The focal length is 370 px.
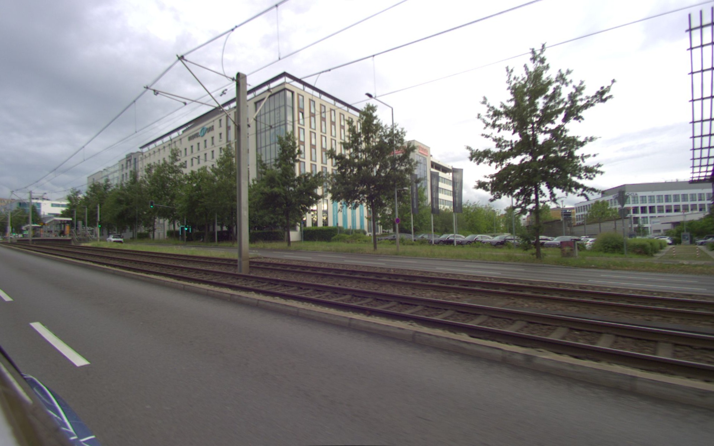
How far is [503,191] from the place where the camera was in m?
22.5

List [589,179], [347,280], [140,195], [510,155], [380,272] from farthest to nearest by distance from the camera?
[140,195]
[510,155]
[589,179]
[380,272]
[347,280]

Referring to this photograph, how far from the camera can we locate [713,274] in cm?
1549

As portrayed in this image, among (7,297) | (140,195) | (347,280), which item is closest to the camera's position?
(7,297)

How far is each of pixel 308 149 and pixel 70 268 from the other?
4846 cm

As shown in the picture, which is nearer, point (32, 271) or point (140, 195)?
point (32, 271)

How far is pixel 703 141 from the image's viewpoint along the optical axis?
116 ft

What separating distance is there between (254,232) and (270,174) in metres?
19.3

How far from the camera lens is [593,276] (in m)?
14.6

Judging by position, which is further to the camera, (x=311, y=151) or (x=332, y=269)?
(x=311, y=151)

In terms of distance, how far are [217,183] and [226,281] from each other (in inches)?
1535

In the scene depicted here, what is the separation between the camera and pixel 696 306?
7396 millimetres

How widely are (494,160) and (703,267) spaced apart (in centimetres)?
1089

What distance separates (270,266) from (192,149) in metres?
69.1

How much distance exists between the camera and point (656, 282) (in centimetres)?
1245

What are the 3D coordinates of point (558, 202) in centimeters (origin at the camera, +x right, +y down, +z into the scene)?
(1159, -104, 2077)

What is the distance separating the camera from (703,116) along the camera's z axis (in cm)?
3223

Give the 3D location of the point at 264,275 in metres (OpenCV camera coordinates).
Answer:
(-3.01, 1.83, 12.91)

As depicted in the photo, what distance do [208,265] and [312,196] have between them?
2031 centimetres

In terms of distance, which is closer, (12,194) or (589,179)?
(589,179)

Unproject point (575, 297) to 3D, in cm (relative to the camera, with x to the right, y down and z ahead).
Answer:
(524, 172, 870)

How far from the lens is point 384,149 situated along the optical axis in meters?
27.9

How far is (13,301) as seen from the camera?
807cm
